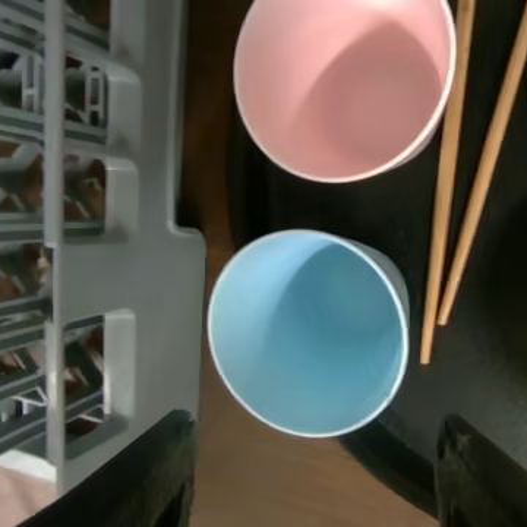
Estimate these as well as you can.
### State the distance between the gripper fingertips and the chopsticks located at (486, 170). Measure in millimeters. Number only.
169

